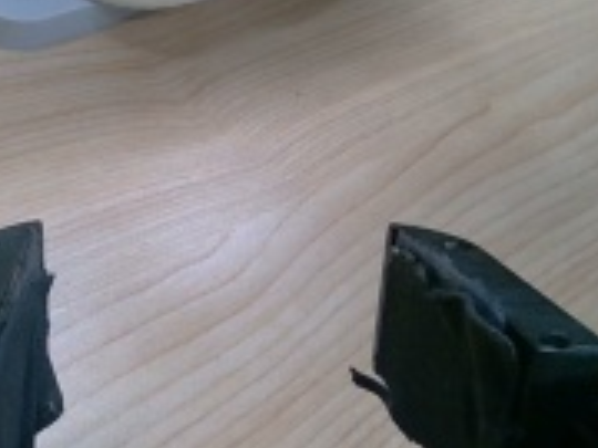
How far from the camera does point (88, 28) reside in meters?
0.230

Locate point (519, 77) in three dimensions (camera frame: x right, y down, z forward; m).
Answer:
(0.096, -0.065, 0.356)

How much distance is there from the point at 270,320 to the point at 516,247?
118 millimetres

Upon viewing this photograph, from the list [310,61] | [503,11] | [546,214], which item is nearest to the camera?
[310,61]

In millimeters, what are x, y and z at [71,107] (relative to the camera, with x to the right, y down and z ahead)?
(-69, -36, 213)

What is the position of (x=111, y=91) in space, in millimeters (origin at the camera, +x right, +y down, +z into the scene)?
(-59, -42, 225)

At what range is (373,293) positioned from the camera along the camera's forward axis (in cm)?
23.9

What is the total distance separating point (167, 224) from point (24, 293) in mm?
123

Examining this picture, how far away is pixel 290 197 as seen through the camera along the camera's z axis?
0.242m

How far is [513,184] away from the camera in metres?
0.310

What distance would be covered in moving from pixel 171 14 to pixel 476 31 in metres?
0.159

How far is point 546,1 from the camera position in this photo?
1.340 feet

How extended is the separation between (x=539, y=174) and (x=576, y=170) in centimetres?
2.5

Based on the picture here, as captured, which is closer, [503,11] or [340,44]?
[340,44]

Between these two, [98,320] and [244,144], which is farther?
[244,144]

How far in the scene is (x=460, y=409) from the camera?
0.085 metres

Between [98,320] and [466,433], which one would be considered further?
[98,320]

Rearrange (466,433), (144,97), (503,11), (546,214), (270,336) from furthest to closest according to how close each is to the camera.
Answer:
1. (503,11)
2. (546,214)
3. (144,97)
4. (270,336)
5. (466,433)

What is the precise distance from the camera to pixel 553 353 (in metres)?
0.073

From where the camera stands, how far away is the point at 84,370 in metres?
0.173

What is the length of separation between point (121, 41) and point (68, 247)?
3.32 inches

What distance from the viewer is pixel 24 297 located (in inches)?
3.44

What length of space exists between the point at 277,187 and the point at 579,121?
181 mm
